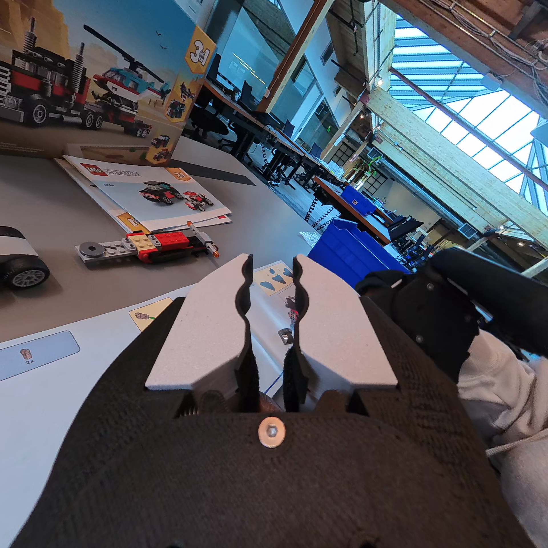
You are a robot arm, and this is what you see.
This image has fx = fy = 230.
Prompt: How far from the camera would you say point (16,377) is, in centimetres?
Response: Around 11.7 cm.

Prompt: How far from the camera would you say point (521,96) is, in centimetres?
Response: Around 305.1 cm.

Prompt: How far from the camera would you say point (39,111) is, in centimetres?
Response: Around 21.0 cm.

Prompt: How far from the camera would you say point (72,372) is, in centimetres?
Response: Around 13.2 cm.

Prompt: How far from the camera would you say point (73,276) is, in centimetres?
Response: Around 17.2 cm.

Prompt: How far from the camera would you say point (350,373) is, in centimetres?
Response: Around 6.5 cm.

